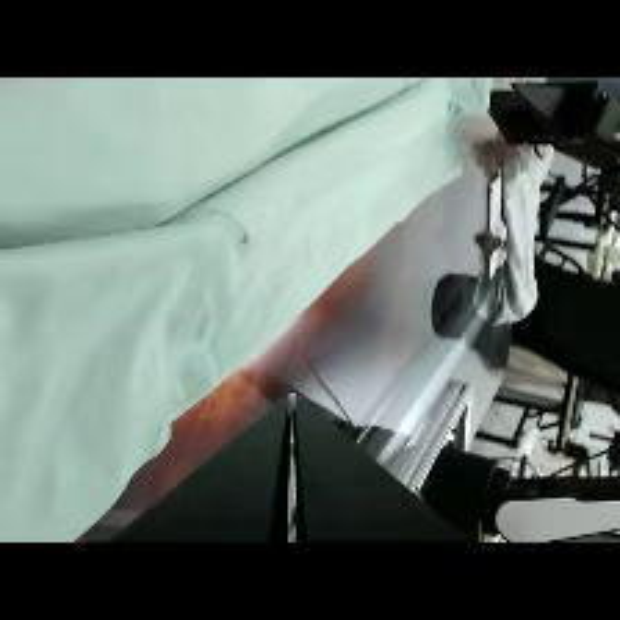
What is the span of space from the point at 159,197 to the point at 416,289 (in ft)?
1.505

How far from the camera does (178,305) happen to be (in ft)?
1.116

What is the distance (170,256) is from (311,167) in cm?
14.8

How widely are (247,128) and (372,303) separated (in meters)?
0.286

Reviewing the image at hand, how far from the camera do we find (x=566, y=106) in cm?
67.5

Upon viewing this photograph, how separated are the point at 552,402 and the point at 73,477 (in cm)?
348.9

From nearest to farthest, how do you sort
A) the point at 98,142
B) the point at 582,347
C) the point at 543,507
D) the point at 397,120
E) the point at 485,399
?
1. the point at 98,142
2. the point at 397,120
3. the point at 543,507
4. the point at 485,399
5. the point at 582,347

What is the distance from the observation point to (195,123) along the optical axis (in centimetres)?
32.4

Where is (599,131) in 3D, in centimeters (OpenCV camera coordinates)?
(30.8, -18.8, 66.1)

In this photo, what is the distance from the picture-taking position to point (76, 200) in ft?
0.890

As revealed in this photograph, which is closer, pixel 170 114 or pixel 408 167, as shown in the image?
pixel 170 114

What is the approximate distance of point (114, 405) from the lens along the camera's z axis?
313 mm

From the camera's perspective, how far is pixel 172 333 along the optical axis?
0.341 m

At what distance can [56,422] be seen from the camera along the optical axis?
283 mm

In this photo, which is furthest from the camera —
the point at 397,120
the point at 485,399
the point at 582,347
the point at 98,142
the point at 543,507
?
the point at 582,347

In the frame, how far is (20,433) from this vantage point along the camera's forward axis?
0.267 m

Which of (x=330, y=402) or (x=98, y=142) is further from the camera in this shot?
(x=330, y=402)

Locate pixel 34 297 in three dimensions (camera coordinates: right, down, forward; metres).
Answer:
(-0.099, -0.009, 0.259)

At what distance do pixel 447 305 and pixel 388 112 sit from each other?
1.228ft

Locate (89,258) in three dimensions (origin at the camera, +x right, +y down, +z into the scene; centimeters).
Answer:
(-8.4, -2.6, 28.0)

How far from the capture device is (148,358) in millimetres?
328

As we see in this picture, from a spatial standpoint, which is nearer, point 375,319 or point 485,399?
point 375,319

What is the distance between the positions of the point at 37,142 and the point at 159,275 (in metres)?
0.092
